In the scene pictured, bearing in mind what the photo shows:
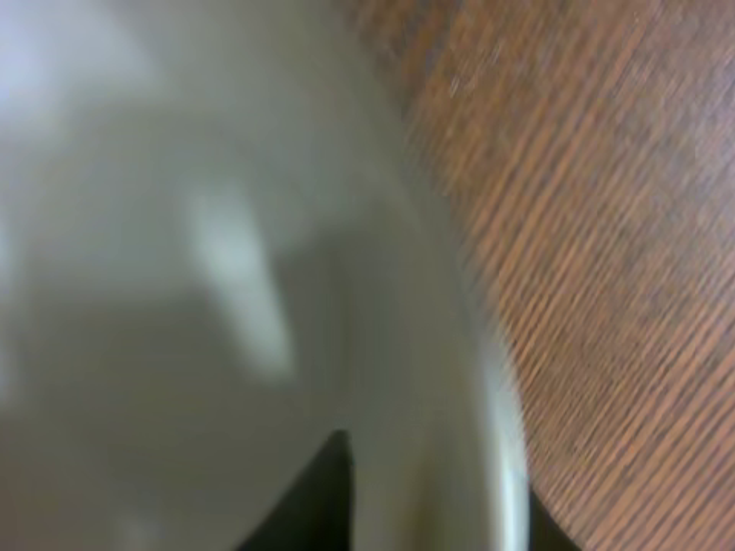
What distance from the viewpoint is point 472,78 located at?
102 mm

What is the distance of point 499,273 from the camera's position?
0.355 feet

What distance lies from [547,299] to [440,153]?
0.039m

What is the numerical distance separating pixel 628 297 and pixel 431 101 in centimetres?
5.9

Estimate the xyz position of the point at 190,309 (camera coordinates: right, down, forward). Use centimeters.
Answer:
(-3.9, 0.8, 11.1)

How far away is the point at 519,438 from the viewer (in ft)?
0.370

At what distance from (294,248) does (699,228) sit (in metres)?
0.082

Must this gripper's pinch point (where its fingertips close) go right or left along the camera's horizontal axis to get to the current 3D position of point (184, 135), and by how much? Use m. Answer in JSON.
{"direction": "left", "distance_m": 0.043}

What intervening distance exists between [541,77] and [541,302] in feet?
0.154

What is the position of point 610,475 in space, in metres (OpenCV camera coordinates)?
(0.056, 0.046, 0.111)

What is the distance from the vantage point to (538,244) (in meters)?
0.105

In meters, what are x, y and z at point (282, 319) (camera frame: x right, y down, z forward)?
(-0.018, 0.009, 0.109)

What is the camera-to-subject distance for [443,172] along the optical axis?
0.104 meters

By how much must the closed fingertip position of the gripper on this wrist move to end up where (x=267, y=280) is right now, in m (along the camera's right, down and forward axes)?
(-0.027, -0.033, 0.013)

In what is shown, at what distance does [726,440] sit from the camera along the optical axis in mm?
101

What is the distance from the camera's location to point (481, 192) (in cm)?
10.5

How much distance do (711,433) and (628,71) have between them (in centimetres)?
7.8

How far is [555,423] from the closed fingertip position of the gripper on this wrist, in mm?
42

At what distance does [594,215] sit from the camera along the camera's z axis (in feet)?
0.330

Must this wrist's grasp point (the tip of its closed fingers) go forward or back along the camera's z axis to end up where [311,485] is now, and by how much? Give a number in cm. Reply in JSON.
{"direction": "back", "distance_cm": 2.3}

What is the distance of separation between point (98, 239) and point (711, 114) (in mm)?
128

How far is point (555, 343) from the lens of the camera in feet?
0.355
